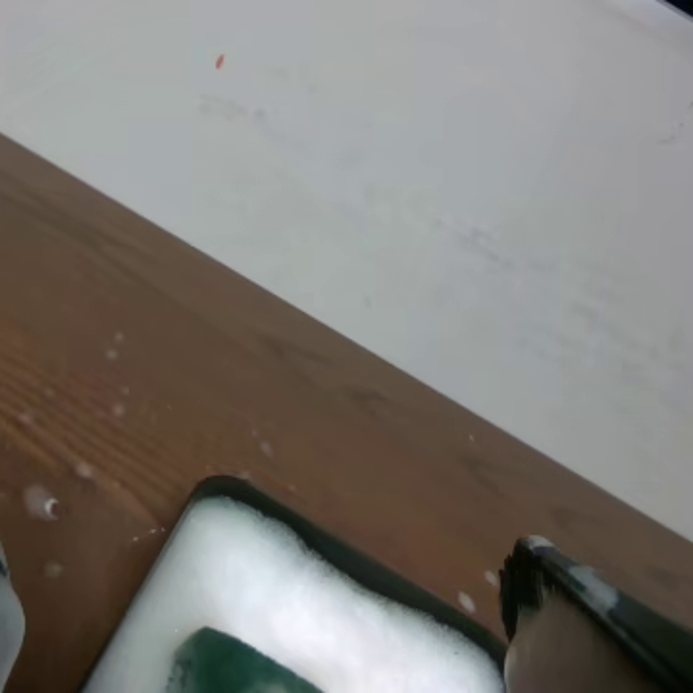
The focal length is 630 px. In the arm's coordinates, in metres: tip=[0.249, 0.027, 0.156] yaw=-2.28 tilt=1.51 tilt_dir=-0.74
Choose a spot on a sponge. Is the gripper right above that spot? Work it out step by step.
Sponge: at (233, 665)
Where the gripper would land: below the image
Error right in the image ≈ 0.062 m
Error up in the image ≈ 0.080 m
Image right, in the arm's axes = (cos(yaw), sin(yaw)) = (cos(-2.28), sin(-2.28)) = (-0.651, -0.759)
Image up, in the arm's axes = (-sin(yaw), cos(yaw)) = (0.759, -0.651)
Move = error right × image right + error up × image up = 0.062 × (-0.651, -0.759) + 0.080 × (0.759, -0.651) = (0.020, -0.099) m
Target = tip + move = (0.249, 0.027) + (0.020, -0.099) = (0.269, -0.072) m
Length of the move = √(0.020² + (-0.099)²) = 0.101 m
Lined up (within 0.02 m)? 0.101 ≥ 0.02, so no
